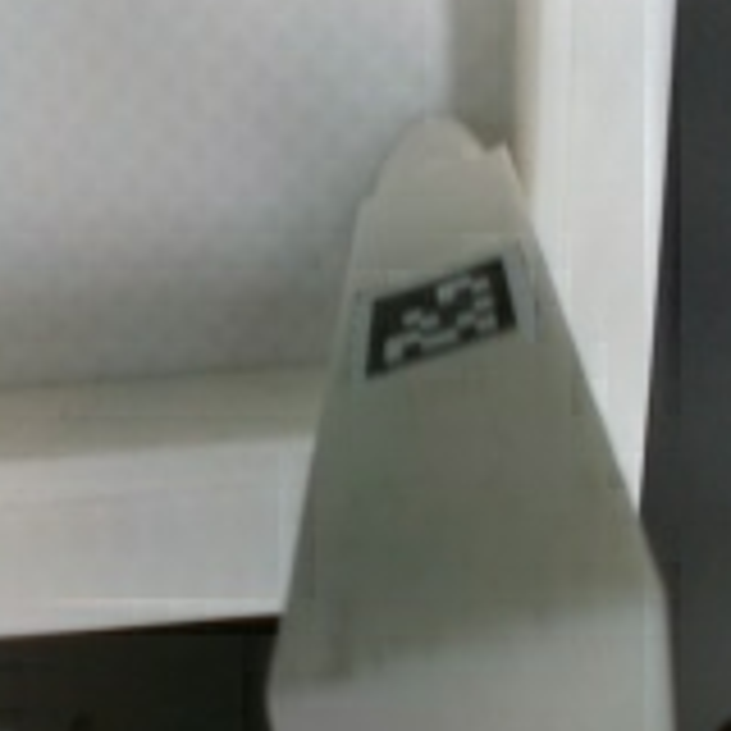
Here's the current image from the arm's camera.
### Would point 43,564 be more than 9 cm from the camera in this shot? Format: JSON
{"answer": true}

### Measure the straight-line distance from point 244,230 to point 605,198. (in cm) A rough figure will do. Format: JSON
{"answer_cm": 9}

### In terms of distance from the camera, does point 244,230 exceed point 605,198? Format: JSON
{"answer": true}

### Could you check if point 308,445 is closer to the camera than 7 cm? Format: JSON
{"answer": false}

### What distance separates point 312,322 from the camera? (in cm) A rough figure will do. Format: JSON
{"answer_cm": 19}

### Taking depth into account, what's the distance between point 43,564 and point 308,445? (in cm) A rough figure will do. Format: JSON
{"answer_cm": 7}

